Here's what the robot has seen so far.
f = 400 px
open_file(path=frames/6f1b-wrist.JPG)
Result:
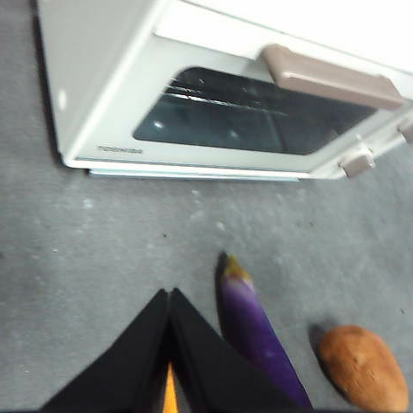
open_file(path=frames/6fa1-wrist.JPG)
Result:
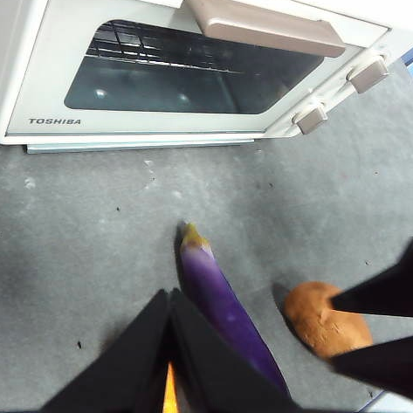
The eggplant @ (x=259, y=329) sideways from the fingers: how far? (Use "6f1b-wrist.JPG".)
Right: 0.075 meters
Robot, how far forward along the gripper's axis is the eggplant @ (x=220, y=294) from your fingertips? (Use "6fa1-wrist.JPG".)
0.182 meters
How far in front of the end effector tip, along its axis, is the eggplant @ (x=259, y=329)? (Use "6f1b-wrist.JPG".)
0.176 meters
